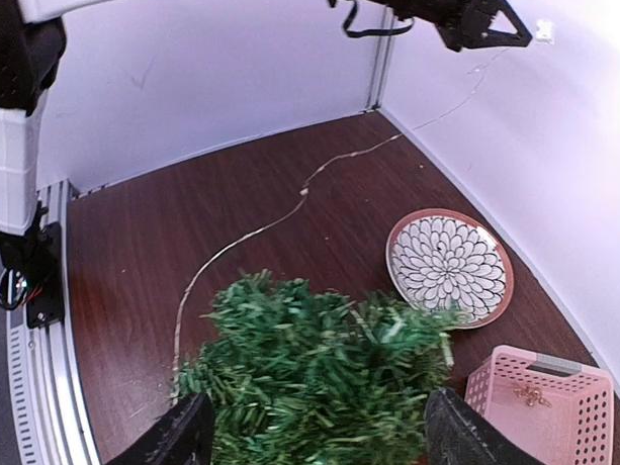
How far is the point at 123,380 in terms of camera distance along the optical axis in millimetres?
369

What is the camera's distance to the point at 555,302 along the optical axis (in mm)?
490

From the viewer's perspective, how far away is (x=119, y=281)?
1.495 feet

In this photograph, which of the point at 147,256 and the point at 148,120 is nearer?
the point at 147,256

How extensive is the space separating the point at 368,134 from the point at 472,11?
19.06 inches

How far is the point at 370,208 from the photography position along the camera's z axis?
57.1 centimetres

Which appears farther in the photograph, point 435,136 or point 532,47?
point 435,136

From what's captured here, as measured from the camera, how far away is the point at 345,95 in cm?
76.1

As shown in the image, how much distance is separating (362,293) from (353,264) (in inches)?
1.92

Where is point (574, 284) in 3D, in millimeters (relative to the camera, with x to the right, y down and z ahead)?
(450, 90, 459)

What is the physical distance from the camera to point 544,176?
46.7 cm

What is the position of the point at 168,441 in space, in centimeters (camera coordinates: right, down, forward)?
(-3.4, 4.9, 6.6)

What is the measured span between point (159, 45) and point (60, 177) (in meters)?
0.335

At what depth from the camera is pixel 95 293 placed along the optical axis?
0.438m

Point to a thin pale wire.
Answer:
(251, 235)

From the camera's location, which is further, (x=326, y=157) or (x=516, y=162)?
(x=326, y=157)

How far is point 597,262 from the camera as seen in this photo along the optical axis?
41.0cm

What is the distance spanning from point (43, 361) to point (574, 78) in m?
0.861
